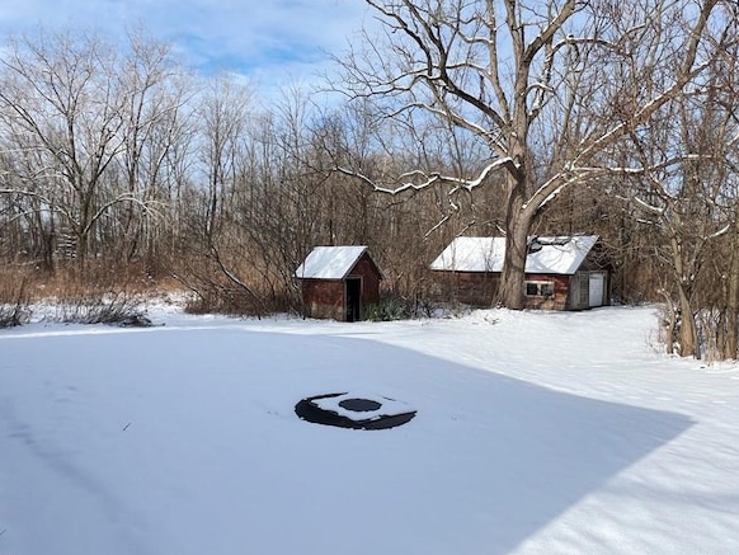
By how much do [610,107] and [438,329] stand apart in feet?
20.8

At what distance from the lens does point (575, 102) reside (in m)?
15.4

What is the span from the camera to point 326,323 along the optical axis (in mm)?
14630

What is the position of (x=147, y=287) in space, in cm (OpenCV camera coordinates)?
(-1010, 47, 2291)

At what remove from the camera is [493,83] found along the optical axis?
17.8m

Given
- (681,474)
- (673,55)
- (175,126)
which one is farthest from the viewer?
(175,126)

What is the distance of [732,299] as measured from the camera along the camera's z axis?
29.3 ft

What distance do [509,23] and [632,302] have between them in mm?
14663

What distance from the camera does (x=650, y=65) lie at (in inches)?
429

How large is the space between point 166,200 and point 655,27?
2733 cm

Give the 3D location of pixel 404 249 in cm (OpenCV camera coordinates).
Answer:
(141, -112, 2024)

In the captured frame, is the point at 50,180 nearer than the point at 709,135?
No

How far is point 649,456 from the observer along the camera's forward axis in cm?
426

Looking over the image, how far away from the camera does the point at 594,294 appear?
23366mm

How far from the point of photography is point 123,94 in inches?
1078

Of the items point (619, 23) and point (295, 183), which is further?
point (295, 183)

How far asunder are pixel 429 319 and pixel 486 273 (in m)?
7.84

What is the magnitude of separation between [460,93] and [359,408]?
46.6 feet

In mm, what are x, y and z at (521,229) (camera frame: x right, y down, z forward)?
(5442, -1726, 17943)

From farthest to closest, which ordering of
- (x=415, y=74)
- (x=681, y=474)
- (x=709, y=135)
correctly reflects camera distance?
(x=415, y=74), (x=709, y=135), (x=681, y=474)

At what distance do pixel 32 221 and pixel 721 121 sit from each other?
3446 centimetres

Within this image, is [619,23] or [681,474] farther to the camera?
[619,23]

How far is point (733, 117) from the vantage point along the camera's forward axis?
28.8 ft
